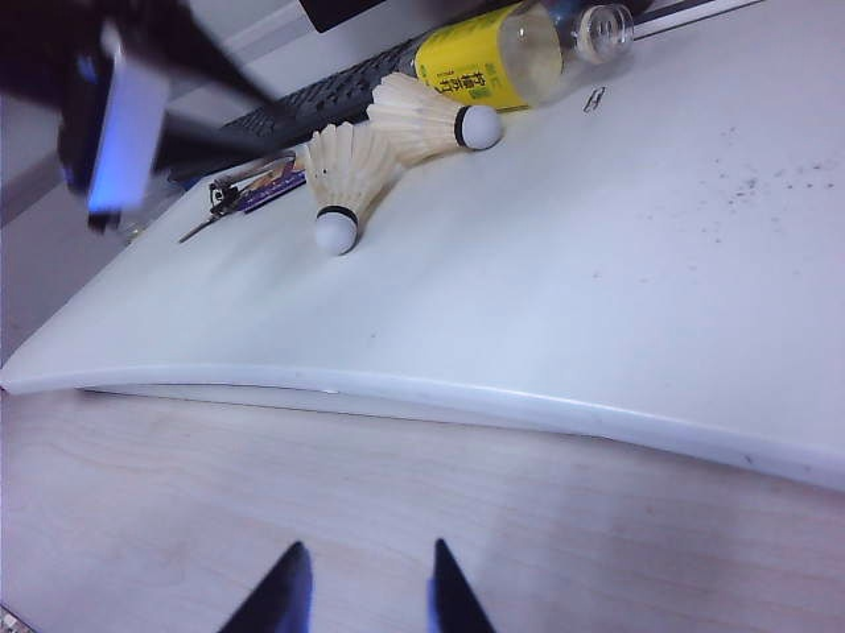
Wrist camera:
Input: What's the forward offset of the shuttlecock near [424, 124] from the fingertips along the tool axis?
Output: Around 34.0 centimeters to go.
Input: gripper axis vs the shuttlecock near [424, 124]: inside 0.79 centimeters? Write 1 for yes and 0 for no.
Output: 0
